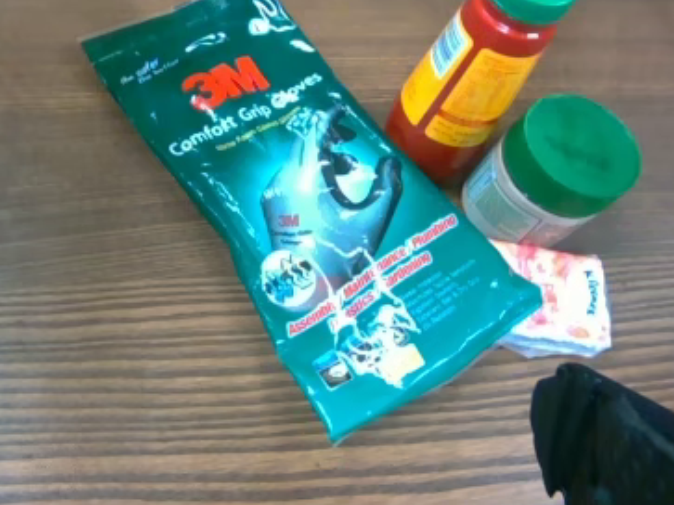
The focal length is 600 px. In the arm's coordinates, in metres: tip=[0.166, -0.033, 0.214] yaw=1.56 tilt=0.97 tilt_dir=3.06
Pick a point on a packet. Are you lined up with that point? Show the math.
Packet: pixel (385, 290)
Going straight down, the gripper lands at: (204, 478)
Offset right in the picture ≈ 0.089 m
Offset up in the picture ≈ 0.091 m
Picture right, in the arm's axes = (cos(yaw), sin(yaw)) = (cos(1.56), sin(1.56)) = (0.011, 1.000)
Picture up, in the arm's axes = (-sin(yaw), cos(yaw)) = (-1.000, 0.011)
Move = offset right × picture right + offset up × picture up = 0.089 × (0.011, 1.000) + 0.091 × (-1.000, 0.011) = (-0.090, 0.090) m
New position = tip + move = (0.166, -0.033) + (-0.090, 0.090) = (0.076, 0.057) m
Length of the move = √((-0.090)² + 0.090²) = 0.127 m
Lined up (within 0.02 m)? 0.127 ≥ 0.02, so no
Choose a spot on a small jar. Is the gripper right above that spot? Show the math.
Small jar: pixel (563, 164)
Going straight down, the gripper lands at: (204, 478)
Offset right in the picture ≈ 0.172 m
Offset up in the picture ≈ 0.144 m
Picture right, in the arm's axes = (cos(yaw), sin(yaw)) = (cos(1.56), sin(1.56)) = (0.011, 1.000)
Picture up, in the arm's axes = (-sin(yaw), cos(yaw)) = (-1.000, 0.011)
Move = offset right × picture right + offset up × picture up = 0.172 × (0.011, 1.000) + 0.144 × (-1.000, 0.011) = (-0.142, 0.174) m
New position = tip + move = (0.166, -0.033) + (-0.142, 0.174) = (0.024, 0.141) m
Length of the move = √((-0.142)² + 0.174²) = 0.225 m
Lined up (within 0.02 m)? 0.225 ≥ 0.02, so no
